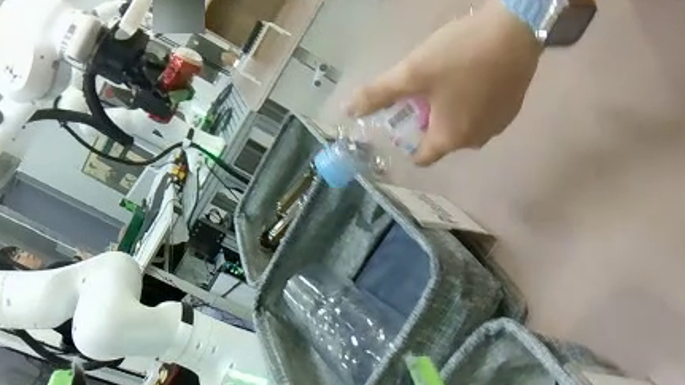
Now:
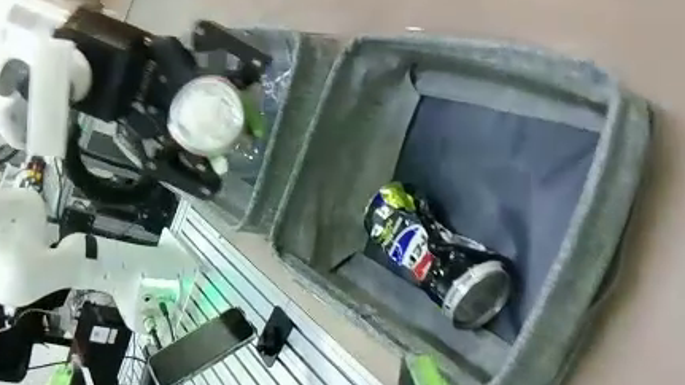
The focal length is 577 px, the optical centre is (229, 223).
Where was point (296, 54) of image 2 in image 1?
[423, 295]
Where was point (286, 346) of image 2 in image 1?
out of view
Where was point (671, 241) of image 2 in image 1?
out of view
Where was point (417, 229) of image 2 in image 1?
out of view
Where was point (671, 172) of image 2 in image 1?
out of view
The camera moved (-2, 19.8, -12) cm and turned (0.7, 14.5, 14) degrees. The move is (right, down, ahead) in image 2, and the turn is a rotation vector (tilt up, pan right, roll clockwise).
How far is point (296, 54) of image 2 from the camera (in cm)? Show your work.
In image 1: (423, 295)
Lens distortion: too large to triangulate
Depth by eye ≈ 54.3 cm
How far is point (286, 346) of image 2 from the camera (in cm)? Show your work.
In image 1: out of view, so can't triangulate
Depth by eye ≈ 84.2 cm
